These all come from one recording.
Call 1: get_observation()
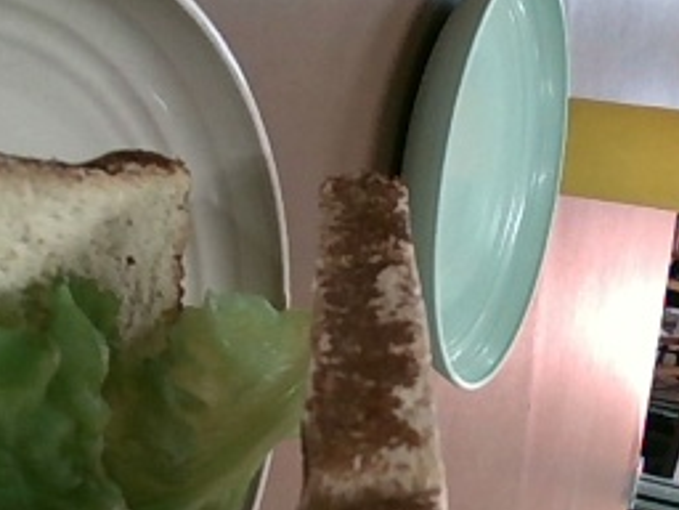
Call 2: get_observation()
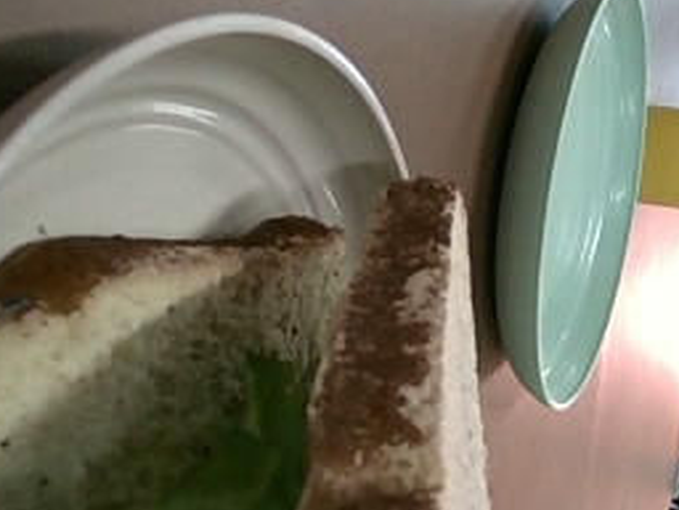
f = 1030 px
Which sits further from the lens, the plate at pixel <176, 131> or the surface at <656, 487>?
The surface at <656, 487> is farther.
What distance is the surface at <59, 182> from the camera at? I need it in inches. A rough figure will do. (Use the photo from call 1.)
Estimated at 8 inches.
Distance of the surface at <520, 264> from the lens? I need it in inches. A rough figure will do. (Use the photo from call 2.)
The depth is 16 inches.
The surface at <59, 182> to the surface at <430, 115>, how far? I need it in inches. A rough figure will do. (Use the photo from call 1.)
I'd say 9 inches.
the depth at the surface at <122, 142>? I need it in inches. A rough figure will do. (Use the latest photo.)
About 7 inches from the camera.
